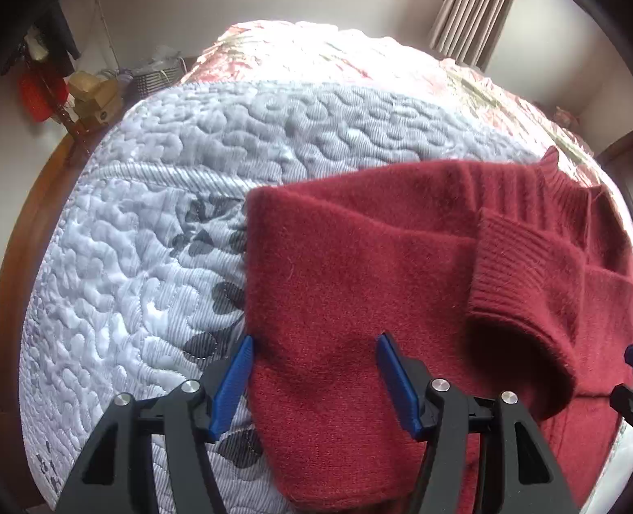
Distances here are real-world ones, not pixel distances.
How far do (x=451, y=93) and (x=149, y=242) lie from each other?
2.924ft

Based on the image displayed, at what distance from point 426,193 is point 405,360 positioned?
107 mm

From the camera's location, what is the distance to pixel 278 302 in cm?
11.7

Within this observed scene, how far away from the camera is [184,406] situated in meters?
0.059

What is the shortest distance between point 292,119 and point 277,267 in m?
0.123

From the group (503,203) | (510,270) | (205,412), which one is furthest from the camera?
(503,203)

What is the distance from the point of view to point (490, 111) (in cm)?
58.5

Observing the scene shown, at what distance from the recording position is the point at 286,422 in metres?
0.098

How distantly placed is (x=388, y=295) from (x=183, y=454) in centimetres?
11.4

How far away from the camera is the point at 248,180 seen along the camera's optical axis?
0.160 metres

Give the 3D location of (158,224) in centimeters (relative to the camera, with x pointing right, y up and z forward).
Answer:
(-10.9, 2.4, 14.6)

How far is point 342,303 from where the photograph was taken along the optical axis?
0.120m

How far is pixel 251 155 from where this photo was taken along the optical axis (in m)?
0.163

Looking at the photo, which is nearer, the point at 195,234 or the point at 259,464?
the point at 259,464

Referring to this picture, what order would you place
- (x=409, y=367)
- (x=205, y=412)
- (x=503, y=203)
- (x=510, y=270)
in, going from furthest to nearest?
(x=503, y=203) → (x=510, y=270) → (x=409, y=367) → (x=205, y=412)

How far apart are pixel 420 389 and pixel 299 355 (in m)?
0.057

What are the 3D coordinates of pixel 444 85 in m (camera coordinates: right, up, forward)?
(0.427, 0.582, 0.606)

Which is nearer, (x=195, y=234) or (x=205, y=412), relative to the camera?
(x=205, y=412)

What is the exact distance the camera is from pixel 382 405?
105 mm

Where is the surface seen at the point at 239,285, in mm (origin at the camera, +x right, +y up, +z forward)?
(-44, -16, 135)

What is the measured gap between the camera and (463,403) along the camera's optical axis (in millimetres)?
59

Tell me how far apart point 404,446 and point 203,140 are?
0.770 feet

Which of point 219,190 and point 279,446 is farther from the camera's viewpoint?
point 219,190
